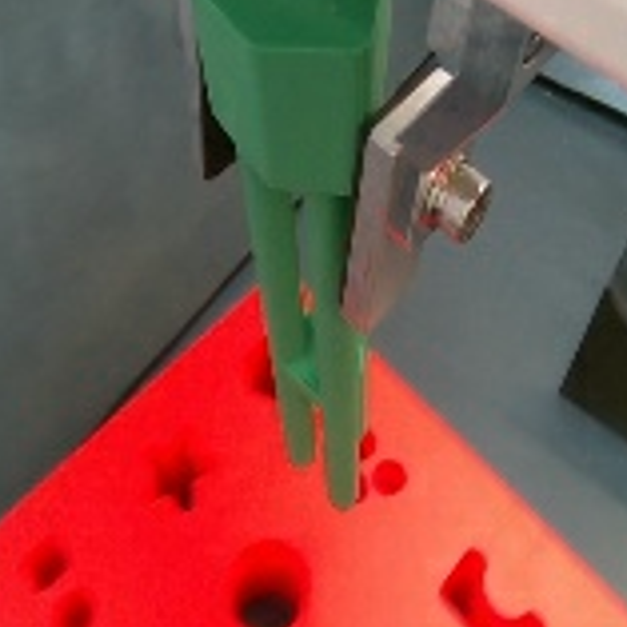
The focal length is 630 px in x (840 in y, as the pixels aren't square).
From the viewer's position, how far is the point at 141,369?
392 millimetres

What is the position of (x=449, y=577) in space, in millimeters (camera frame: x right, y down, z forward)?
(64, 94, 299)

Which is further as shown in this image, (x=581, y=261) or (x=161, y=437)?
(x=581, y=261)

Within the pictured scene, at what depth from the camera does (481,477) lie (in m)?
0.318

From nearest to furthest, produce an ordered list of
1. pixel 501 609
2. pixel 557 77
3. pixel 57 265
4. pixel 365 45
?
1. pixel 365 45
2. pixel 501 609
3. pixel 57 265
4. pixel 557 77

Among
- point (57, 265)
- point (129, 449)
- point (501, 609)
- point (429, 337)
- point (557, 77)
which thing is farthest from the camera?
point (557, 77)

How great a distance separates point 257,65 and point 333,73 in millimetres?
14

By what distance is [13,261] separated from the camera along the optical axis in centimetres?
34.6

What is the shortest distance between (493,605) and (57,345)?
0.846 feet

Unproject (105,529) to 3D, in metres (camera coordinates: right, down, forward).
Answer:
(-0.101, 0.079, 0.294)

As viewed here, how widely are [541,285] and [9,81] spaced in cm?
36.0

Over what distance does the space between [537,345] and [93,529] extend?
293 millimetres

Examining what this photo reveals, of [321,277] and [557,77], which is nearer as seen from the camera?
[321,277]

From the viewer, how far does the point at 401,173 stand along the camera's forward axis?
11.5cm

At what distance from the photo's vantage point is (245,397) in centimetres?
33.6

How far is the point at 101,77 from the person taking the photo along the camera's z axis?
0.384 metres

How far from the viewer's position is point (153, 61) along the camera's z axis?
1.334 feet

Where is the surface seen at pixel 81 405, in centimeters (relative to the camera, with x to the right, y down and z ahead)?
(-14.0, 4.2, 36.7)

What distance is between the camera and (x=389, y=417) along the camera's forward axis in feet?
1.094

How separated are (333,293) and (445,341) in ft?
0.931

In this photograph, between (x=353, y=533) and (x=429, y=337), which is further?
(x=429, y=337)

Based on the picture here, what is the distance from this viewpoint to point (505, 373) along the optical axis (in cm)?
41.4

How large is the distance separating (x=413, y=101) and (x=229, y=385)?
0.239 meters
